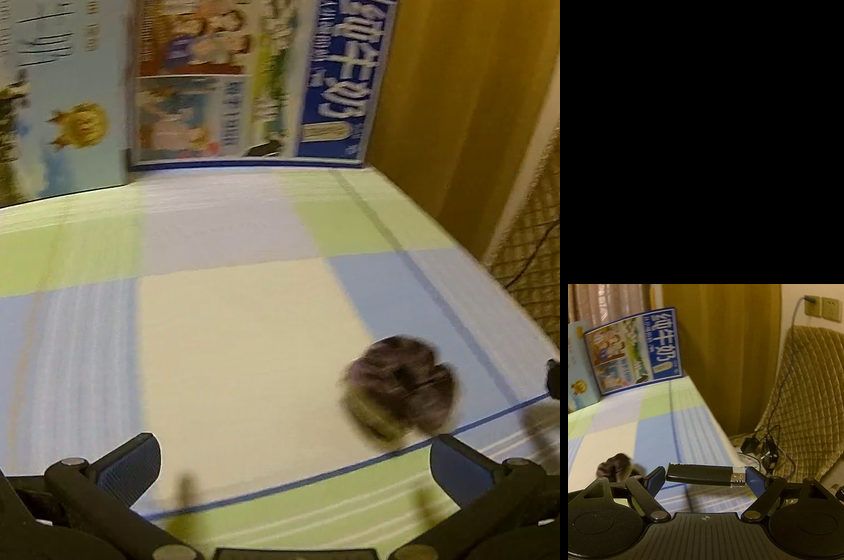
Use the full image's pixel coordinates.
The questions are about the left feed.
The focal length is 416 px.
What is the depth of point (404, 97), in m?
0.543
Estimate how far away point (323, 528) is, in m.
0.177
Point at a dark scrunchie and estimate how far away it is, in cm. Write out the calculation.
Location: (399, 386)
Opposite edges: (358, 431), (439, 358)
Size in the image = sqrt((439 - 358)^2 + (431 - 358)^2) = 109 px
Physical size ≈ 5.9 cm
Distance = focal length * physical size / size in the image = 416 * 5.9 / 109 = 22.5 cm
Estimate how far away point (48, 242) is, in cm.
29.7
